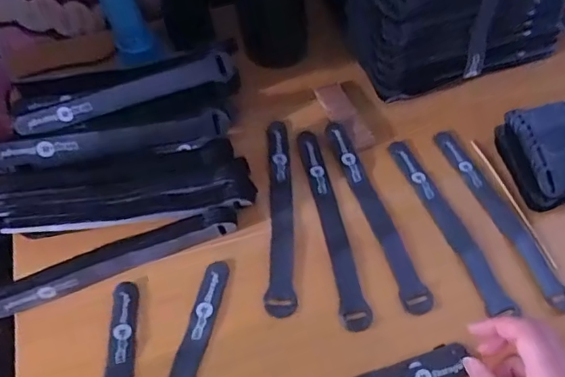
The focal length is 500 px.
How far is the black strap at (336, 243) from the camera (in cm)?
45.1
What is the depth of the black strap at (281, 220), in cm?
44.4
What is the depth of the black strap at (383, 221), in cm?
45.7
